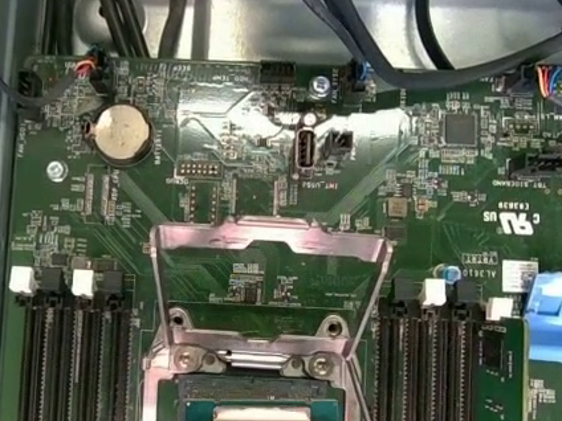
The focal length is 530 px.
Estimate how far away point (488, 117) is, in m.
0.191
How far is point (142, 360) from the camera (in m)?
0.184
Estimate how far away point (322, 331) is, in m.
0.185
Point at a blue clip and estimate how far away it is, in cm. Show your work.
Position in the image: (554, 294)
Opposite edges: (548, 361), (555, 273)
Size in the image = √((555 − 548)² + (361 − 273)²) = 88 px
Physical size ≈ 3.0 cm
Distance from the camera = focal length × physical size / size in the image = 530 × 3.0 / 88 = 18.1 cm
